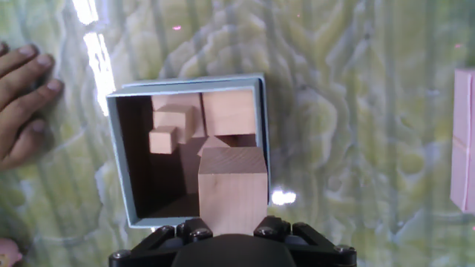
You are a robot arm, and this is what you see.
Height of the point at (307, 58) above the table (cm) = 0
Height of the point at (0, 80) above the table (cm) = 4
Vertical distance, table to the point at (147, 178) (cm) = 2
